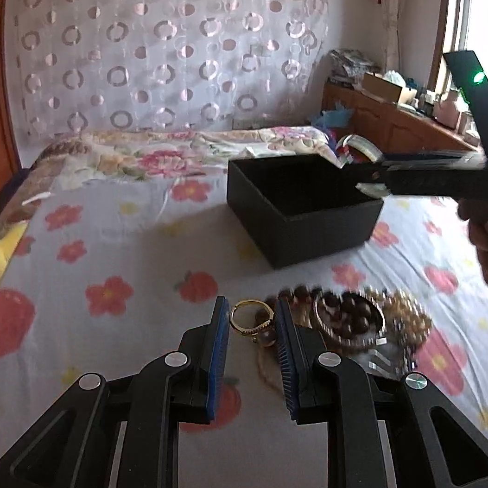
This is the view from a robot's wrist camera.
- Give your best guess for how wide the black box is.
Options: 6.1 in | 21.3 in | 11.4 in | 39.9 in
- 6.1 in
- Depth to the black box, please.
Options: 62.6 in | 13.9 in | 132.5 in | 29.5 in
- 13.9 in
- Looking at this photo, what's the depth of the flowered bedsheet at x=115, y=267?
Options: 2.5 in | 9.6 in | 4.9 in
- 9.6 in
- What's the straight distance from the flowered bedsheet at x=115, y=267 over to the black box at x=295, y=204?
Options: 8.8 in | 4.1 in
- 8.8 in
